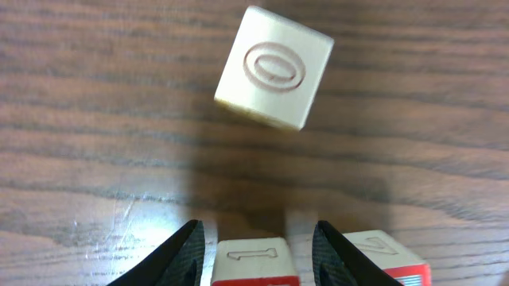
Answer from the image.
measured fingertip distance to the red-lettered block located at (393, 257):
5 centimetres
